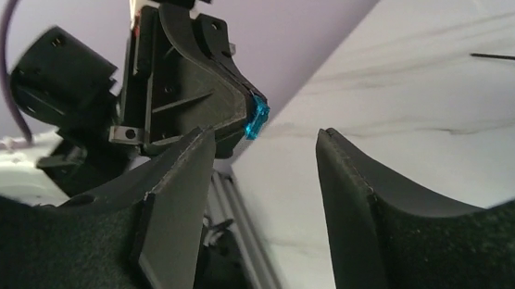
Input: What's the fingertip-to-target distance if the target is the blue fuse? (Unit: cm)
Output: ~1.9 centimeters
